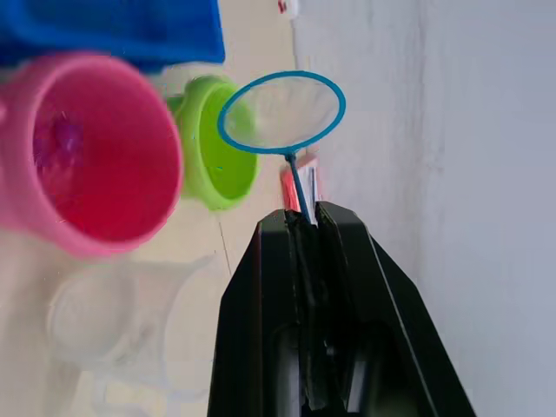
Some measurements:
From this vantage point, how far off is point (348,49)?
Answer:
69.5 centimeters.
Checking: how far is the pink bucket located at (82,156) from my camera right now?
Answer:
22.9 centimeters.
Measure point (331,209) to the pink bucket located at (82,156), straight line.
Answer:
21.0 centimeters.
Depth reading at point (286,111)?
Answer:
19.0 centimeters.
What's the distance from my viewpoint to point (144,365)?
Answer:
22.6 centimeters.
